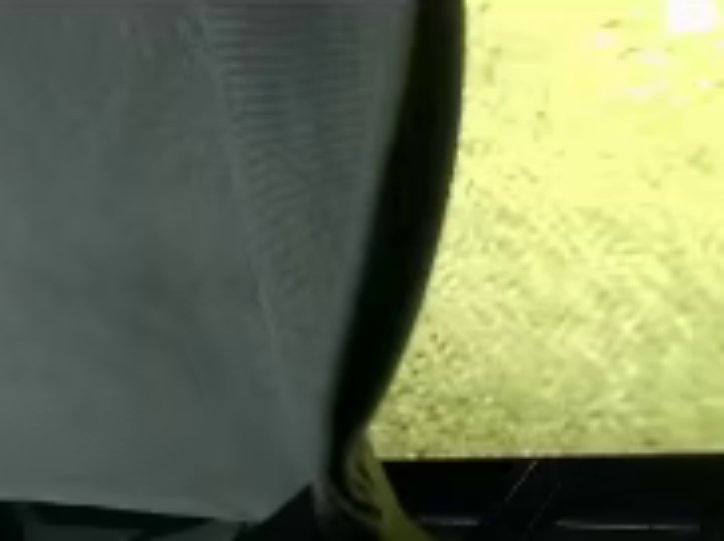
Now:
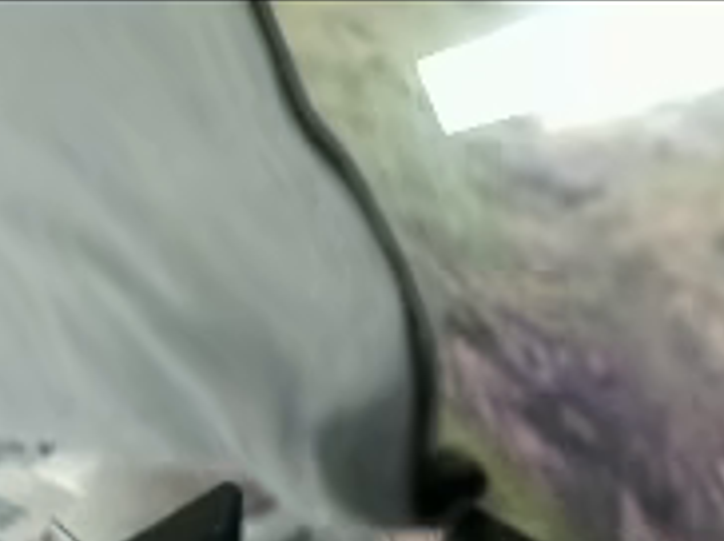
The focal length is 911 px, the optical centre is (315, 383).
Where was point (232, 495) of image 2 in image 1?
on the gripper
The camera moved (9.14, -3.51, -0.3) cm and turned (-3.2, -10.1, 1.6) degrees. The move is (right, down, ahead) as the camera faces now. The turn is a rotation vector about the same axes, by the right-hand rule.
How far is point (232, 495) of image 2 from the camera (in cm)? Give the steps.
Same point in image 1: it moves with the camera, so can't triangulate
Estimated depth ≈ 15.6 cm
